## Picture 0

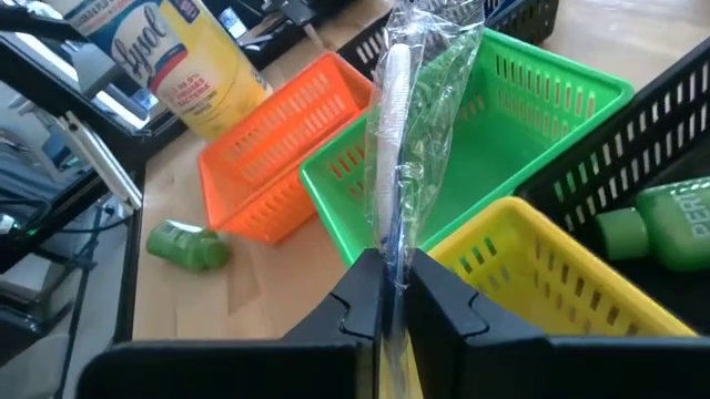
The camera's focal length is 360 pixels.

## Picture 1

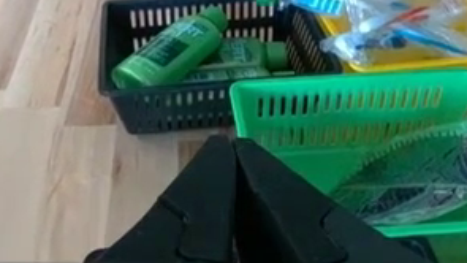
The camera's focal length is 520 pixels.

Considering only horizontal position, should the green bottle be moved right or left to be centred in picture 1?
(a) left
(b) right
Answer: (b) right
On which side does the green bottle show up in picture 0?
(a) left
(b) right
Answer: (a) left
